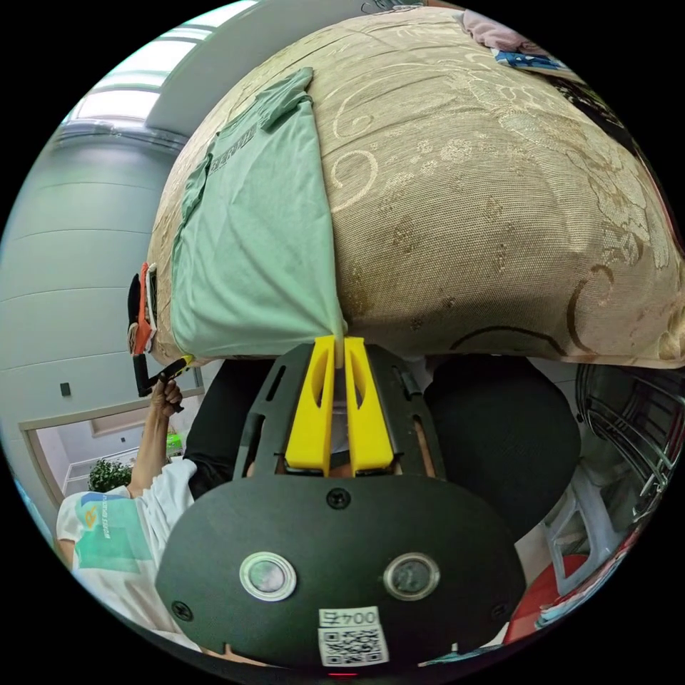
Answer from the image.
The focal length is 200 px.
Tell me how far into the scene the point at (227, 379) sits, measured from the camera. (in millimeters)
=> About 428 mm
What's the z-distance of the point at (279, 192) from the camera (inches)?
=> About 7.6 in
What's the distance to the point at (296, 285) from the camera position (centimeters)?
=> About 18.4 cm
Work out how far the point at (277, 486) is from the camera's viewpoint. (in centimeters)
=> About 4.6 cm
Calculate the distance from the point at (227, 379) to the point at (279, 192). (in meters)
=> About 0.408 m
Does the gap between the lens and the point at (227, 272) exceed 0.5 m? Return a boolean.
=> False
